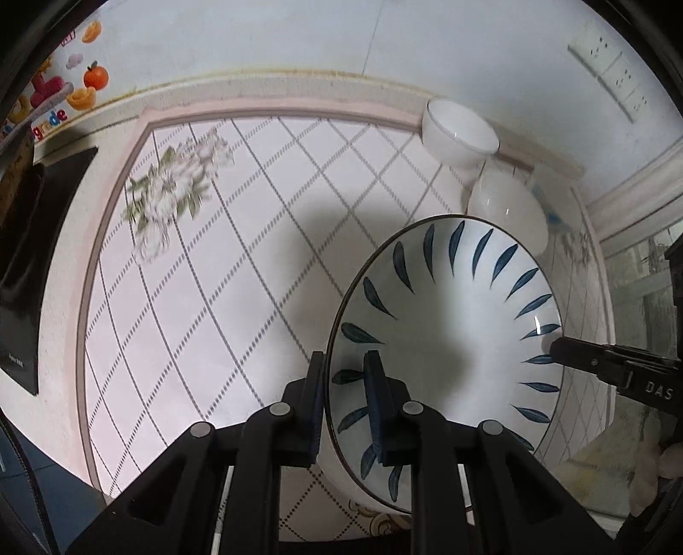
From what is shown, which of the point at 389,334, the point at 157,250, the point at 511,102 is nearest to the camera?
the point at 389,334

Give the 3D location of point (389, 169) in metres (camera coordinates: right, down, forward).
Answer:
(0.056, -0.147, 0.295)

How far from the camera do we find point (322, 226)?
0.851ft

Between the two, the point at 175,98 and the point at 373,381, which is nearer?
the point at 373,381

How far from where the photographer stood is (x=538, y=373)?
5.84 inches

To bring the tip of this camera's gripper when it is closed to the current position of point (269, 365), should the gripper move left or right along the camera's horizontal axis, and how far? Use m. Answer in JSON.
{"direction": "left", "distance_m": 0.065}

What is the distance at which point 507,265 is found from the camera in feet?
0.511

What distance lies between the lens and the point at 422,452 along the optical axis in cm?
5.8

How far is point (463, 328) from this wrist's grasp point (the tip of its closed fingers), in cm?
8.4

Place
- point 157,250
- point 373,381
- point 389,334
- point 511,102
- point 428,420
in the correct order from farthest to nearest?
point 511,102
point 157,250
point 389,334
point 373,381
point 428,420

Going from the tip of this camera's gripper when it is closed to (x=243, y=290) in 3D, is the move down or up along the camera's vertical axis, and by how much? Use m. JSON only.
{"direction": "up", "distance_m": 0.035}

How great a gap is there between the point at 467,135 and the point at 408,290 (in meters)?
0.290

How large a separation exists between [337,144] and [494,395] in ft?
1.036

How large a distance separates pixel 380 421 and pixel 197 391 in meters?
0.196

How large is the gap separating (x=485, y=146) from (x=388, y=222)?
0.186 metres

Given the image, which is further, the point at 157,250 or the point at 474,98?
the point at 474,98

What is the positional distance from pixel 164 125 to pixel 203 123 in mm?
75

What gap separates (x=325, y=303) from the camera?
9.42 inches

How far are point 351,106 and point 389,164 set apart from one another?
0.401 feet

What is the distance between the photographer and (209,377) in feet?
0.668

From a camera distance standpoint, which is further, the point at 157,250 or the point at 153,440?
the point at 157,250

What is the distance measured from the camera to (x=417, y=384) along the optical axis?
147mm

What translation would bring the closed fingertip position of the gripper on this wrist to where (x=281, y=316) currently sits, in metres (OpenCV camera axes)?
(-0.055, -0.011, 0.099)

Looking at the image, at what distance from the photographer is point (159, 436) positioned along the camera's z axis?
0.579 ft

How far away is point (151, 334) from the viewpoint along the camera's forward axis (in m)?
0.202

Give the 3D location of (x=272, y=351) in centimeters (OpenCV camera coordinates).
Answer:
(-6.3, 5.4, 22.0)

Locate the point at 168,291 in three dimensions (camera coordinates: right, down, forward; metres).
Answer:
(-0.172, 0.002, 0.216)
